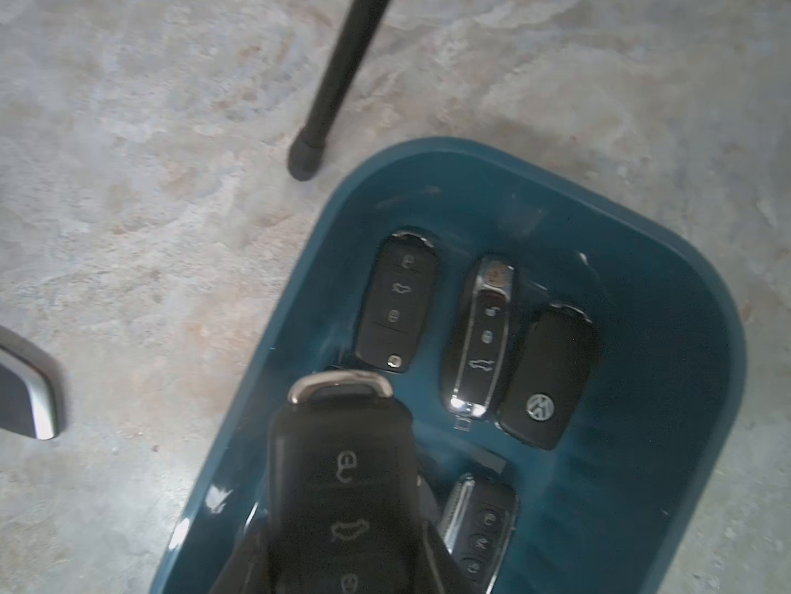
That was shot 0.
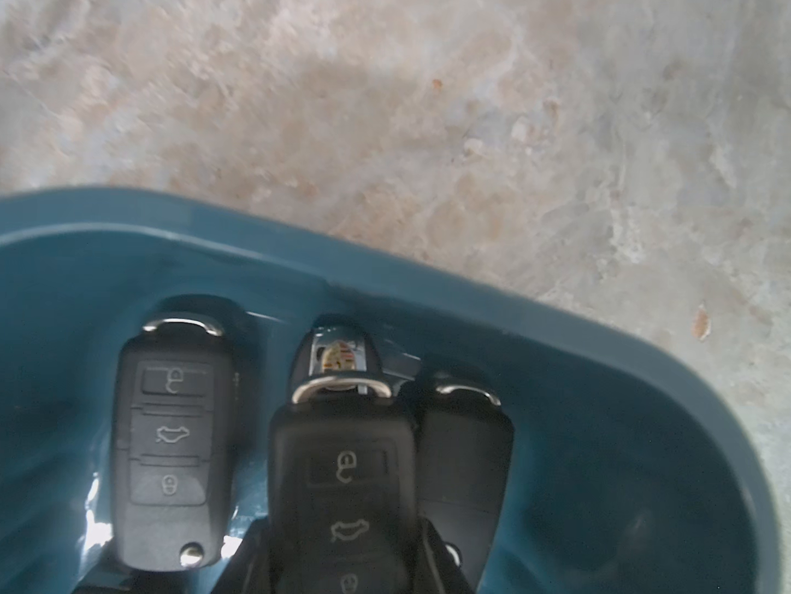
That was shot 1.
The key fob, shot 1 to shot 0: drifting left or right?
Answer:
Right.
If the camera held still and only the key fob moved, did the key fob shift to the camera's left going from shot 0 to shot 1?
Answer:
Yes.
